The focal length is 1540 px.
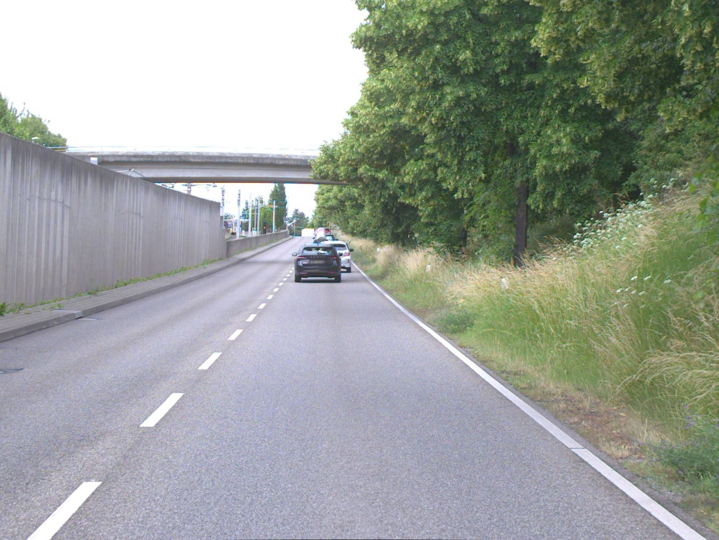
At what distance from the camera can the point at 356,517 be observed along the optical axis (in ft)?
28.8

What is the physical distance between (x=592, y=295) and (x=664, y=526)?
11.0 metres

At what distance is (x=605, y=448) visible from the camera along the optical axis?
11.9m

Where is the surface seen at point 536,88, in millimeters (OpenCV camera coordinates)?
(3726, -3797, 32465)

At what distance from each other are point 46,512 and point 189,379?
8767 mm

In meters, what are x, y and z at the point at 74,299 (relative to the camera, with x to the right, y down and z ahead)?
(-6.36, 0.67, 34.32)

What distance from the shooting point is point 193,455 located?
11.2 metres

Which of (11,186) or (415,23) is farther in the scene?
(415,23)

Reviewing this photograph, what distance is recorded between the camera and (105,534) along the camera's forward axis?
321 inches

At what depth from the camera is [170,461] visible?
435 inches

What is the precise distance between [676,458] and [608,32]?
4.80 meters

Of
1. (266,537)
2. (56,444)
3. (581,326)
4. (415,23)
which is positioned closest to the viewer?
(266,537)

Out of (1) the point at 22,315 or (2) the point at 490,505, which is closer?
(2) the point at 490,505

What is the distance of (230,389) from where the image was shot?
16.3 metres

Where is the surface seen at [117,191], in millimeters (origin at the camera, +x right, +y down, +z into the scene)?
(-6559, -2097, 41650)

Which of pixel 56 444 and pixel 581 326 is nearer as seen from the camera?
pixel 56 444

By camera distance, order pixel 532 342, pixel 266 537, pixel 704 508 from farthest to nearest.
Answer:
pixel 532 342 → pixel 704 508 → pixel 266 537

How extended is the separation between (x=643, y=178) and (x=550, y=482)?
26.9m

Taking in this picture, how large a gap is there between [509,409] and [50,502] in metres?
6.44

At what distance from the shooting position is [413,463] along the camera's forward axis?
35.9 feet

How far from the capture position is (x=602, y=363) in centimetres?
1776

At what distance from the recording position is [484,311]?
84.9ft

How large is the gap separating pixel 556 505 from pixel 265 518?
1.82 metres
